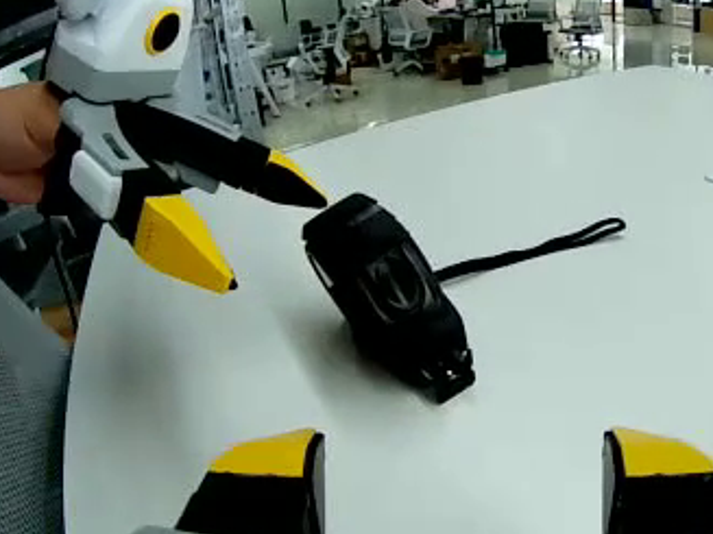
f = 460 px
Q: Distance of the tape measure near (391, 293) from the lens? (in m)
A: 0.211 meters.
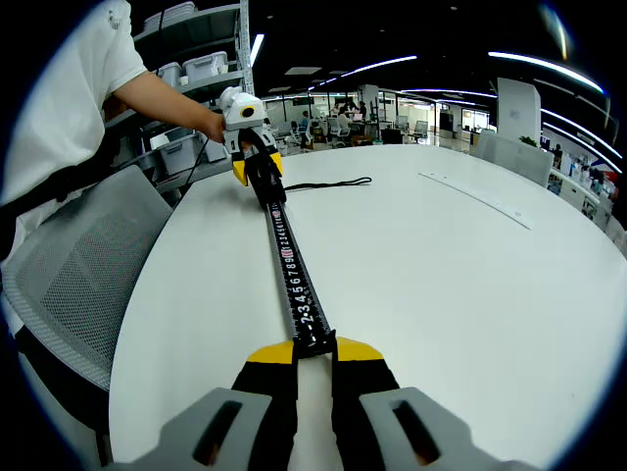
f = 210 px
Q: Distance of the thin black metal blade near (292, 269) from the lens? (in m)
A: 0.181 meters.
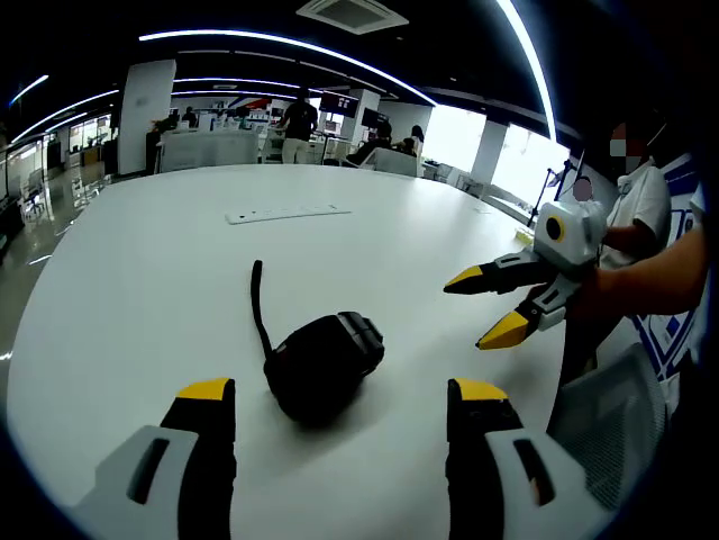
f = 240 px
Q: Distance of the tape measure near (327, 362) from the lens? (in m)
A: 0.132 meters.
